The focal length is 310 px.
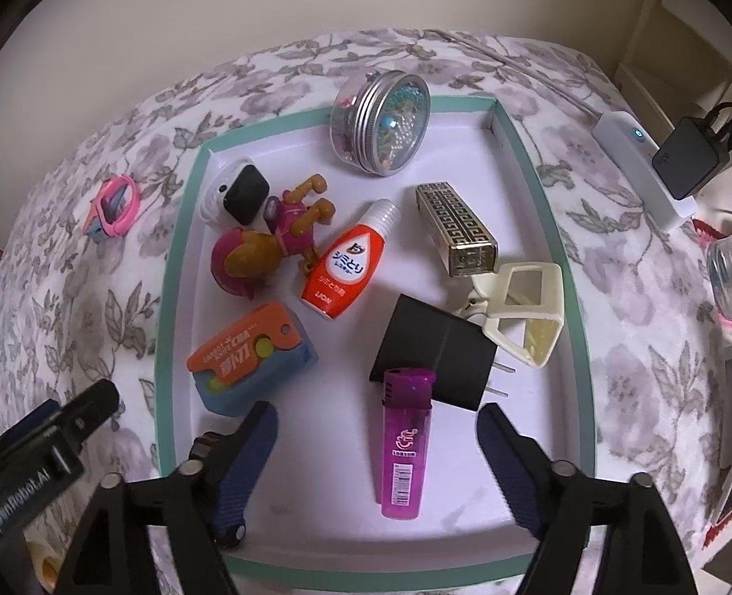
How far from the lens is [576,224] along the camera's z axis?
17.3 centimetres

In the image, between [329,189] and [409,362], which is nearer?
[409,362]

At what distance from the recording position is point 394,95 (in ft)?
0.469

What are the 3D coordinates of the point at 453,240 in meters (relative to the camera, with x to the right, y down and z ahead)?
(0.034, -0.023, 0.118)

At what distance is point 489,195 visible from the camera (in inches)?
7.26

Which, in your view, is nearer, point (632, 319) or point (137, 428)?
point (632, 319)

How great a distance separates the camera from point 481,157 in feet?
0.641

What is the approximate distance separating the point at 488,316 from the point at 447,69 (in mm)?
267

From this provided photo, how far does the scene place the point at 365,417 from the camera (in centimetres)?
15.1

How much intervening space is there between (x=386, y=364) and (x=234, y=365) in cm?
7.9

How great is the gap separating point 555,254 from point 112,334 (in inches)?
12.83

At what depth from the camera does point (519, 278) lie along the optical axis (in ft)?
0.462

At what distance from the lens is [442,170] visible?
194 mm

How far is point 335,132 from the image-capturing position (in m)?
0.161

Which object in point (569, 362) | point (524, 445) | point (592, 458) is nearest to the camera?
point (524, 445)

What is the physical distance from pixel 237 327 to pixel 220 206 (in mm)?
79

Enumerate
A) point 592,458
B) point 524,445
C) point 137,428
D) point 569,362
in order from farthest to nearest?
point 137,428 → point 569,362 → point 592,458 → point 524,445

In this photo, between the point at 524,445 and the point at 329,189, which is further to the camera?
the point at 329,189

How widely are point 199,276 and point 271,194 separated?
0.077 m

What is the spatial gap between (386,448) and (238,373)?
0.083 metres

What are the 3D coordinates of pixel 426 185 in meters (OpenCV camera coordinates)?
(0.035, -0.067, 0.174)

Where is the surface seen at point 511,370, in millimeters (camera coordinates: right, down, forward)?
(77, 38, 147)

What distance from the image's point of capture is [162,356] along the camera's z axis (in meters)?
0.152
